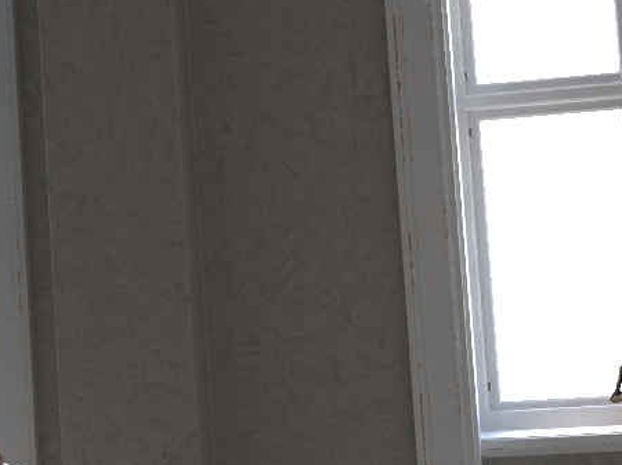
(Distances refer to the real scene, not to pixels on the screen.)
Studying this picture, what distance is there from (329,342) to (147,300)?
635mm

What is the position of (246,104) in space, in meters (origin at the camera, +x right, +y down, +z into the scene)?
(-0.22, -0.45, 4.26)

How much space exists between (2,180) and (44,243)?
0.27 m

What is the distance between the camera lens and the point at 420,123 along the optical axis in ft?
13.6

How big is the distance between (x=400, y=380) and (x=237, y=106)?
1098mm

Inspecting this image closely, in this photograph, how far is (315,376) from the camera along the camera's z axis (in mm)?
4182

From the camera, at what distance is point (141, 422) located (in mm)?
4061

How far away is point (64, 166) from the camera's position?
414 centimetres

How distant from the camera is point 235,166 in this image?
13.9 ft

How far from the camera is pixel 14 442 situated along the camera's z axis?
4304mm

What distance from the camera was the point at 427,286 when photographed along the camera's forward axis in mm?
4110

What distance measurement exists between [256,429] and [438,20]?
1.53 m

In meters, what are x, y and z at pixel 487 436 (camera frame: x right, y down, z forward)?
(0.62, 0.72, 4.29)

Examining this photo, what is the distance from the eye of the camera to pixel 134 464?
13.3 ft

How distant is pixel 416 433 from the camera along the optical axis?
13.4 feet

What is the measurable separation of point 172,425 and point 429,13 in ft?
5.35

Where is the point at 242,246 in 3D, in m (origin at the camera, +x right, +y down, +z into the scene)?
(-0.24, 0.05, 4.24)

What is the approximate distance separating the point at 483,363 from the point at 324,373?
2.13 ft
